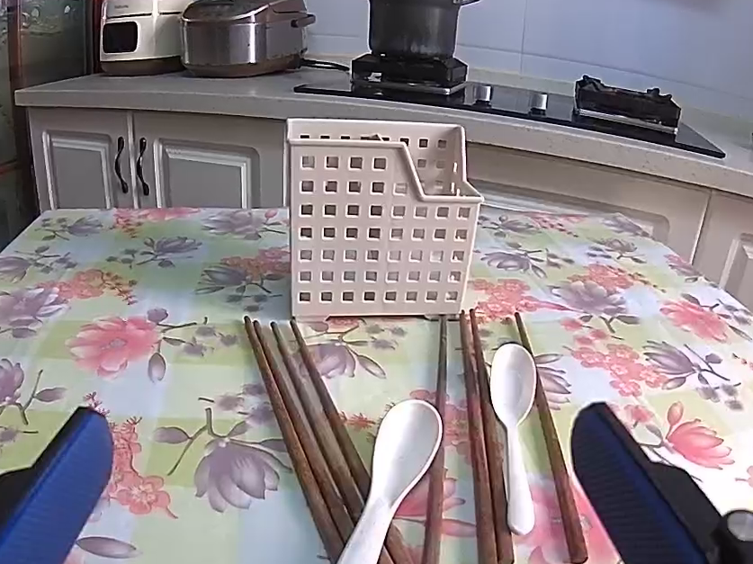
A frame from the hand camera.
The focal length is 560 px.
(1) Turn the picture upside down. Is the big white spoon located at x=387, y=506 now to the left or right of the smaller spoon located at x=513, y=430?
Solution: right
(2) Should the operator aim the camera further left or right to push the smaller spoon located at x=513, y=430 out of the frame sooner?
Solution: left
